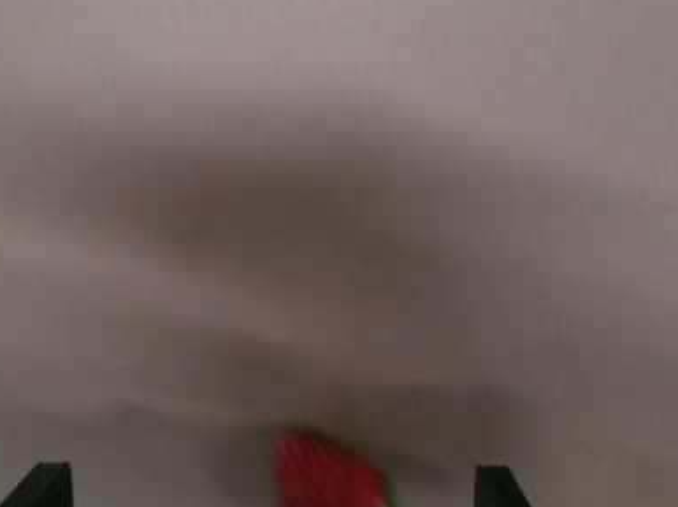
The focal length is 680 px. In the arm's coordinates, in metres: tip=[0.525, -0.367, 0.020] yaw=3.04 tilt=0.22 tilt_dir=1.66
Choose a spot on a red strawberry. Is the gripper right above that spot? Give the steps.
Red strawberry: at (334, 495)
Going straight down, the gripper lands at: (276, 421)
Gap right in the picture ≈ 0.014 m
Gap up in the picture ≈ -0.012 m
Picture right, in the arm's axes = (cos(yaw), sin(yaw)) = (cos(3.04), sin(3.04)) = (-0.995, 0.101)
Picture up, in the arm's axes = (-sin(yaw), cos(yaw)) = (-0.101, -0.995)
Move = gap right × picture right + gap up × picture up = 0.014 × (-0.995, 0.101) + (-0.012) × (-0.101, -0.995) = (-0.013, 0.013) m
Target = tip + move = (0.525, -0.367) + (-0.013, 0.013) = (0.512, -0.354) m
Distance to move = √((-0.013)² + 0.013²) = 0.018 m
Lined up (within 0.02 m)? 0.018 < 0.02, so yes
